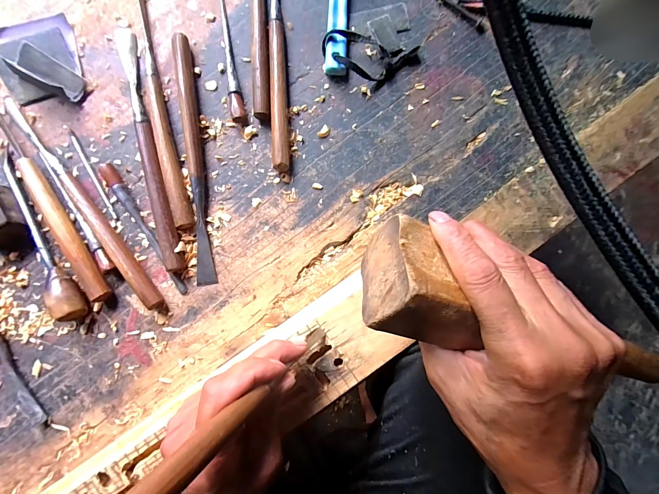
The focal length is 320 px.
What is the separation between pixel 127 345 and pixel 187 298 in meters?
0.076

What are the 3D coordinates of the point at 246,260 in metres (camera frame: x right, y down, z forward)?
(-0.085, 0.014, 0.324)

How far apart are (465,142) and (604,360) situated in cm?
24.4

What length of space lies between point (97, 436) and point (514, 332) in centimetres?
38.0

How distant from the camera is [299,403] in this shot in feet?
0.945

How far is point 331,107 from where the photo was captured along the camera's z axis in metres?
0.339

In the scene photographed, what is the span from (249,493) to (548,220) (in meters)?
0.362

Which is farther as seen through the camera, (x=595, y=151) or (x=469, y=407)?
(x=595, y=151)

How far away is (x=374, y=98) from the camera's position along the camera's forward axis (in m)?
0.340

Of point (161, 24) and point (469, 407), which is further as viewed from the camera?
point (161, 24)

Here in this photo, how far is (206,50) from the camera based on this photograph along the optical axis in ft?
1.118

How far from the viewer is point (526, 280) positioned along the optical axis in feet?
0.582

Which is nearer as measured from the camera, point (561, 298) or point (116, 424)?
point (561, 298)

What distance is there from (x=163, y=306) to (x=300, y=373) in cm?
15.3

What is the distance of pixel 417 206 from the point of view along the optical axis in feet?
1.084

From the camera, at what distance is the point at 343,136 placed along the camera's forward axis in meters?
0.336

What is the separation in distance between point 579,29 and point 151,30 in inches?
18.28

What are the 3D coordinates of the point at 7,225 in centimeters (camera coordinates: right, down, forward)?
(-30.8, -2.1, 30.4)

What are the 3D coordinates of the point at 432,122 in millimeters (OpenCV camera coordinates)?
(110, -134, 339)

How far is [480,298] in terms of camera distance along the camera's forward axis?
16.4 cm

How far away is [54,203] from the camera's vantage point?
1.036 ft
